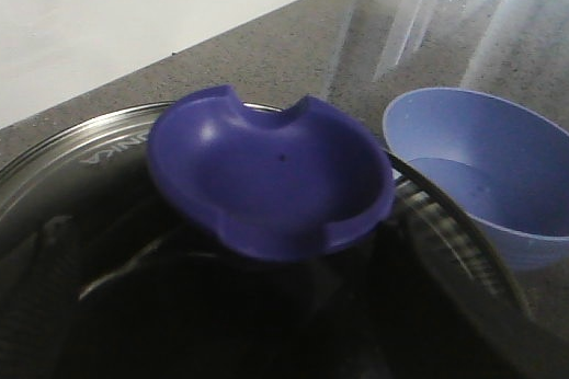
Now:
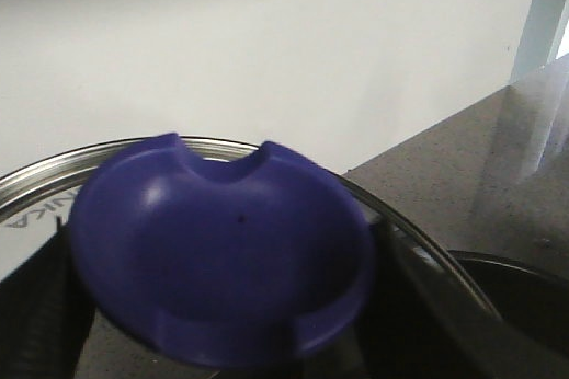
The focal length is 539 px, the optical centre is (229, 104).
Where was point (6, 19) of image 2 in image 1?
out of view
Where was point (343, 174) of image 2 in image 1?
[167, 59]
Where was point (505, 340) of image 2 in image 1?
on the gripper
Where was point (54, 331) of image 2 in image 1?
on the gripper
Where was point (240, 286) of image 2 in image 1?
moved
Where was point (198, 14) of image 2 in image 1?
out of view
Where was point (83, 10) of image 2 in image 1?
out of view
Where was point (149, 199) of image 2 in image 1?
moved
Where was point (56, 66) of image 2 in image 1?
out of view
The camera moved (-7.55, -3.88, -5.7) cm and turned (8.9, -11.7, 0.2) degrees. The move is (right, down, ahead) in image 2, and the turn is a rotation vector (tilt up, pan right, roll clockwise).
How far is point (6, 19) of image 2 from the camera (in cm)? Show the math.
Match in image 1: out of view, so can't triangulate
Depth by eye ≈ 28.9 cm
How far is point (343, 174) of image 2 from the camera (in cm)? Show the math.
Match in image 1: (167, 59)
Lens distortion: small
Without the rotation = (167, 59) rotated by (-8.9, 11.7, -0.2) degrees = (278, 143)
Disparity in x = 278 - 343 = -65 px
Pixels from centre = 278 - 229 = 49 px
Depth = (focal length · move right - pixels from centre · move ahead) / disparity = (539 · (-7.55) - 49 · (-5.7)) / (-65) = (-4069.45 - (-279.3)) / (-65) = -3790.15 / (-65) = 58.3 cm
